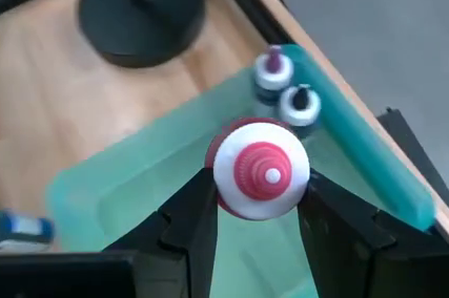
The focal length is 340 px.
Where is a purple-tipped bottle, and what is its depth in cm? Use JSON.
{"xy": [274, 67], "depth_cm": 25.7}
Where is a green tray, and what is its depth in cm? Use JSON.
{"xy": [106, 193], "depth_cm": 34.0}
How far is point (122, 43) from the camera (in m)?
0.375
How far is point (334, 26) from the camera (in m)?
1.411
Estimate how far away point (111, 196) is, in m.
0.339
